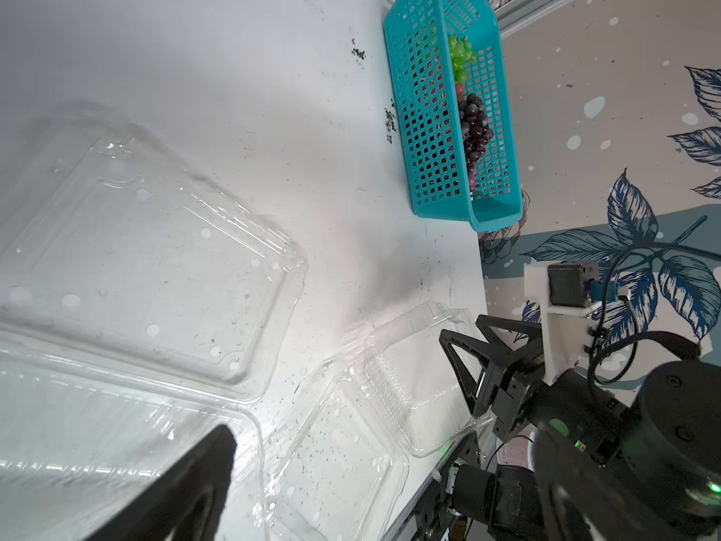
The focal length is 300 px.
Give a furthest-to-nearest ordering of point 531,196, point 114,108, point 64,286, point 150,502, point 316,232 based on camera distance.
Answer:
point 531,196 > point 316,232 > point 114,108 > point 64,286 > point 150,502

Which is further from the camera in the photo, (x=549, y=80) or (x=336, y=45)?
(x=549, y=80)

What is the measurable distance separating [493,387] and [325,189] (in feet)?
0.818

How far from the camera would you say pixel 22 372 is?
175 mm

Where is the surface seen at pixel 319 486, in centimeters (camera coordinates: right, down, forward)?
(-3.9, 19.9, 30.6)

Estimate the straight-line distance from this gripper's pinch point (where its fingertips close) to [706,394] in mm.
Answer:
186

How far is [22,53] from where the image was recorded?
0.599 feet

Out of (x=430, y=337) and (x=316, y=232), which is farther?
(x=430, y=337)

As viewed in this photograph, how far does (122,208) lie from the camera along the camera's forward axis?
0.210m

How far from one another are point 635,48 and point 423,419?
0.672m

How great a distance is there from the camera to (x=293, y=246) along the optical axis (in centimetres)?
30.4

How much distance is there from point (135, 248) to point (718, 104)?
2.448 ft

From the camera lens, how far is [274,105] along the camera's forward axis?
0.985 ft

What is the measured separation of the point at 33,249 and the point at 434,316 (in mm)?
443

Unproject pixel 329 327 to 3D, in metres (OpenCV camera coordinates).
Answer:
(-0.032, 0.056, 0.329)

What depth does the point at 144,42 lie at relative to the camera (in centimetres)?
22.5

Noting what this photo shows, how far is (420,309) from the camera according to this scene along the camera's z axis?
464 millimetres

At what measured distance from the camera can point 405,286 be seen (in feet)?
1.441

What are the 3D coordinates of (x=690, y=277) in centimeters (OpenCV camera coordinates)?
(53.4, 1.1, 45.4)

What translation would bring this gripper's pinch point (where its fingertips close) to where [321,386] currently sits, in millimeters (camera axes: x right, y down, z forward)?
(-46, 62, 220)

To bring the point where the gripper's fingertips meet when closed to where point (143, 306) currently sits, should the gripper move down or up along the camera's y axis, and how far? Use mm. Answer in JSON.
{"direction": "up", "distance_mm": 26}

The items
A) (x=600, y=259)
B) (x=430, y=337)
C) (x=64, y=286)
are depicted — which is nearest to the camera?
(x=64, y=286)

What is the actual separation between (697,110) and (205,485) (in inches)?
28.23

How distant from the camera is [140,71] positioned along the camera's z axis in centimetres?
22.2

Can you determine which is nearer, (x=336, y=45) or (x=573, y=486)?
(x=573, y=486)

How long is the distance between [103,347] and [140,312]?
26mm

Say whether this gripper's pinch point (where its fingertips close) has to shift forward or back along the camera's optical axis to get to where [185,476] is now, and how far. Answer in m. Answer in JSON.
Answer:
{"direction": "back", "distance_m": 0.019}
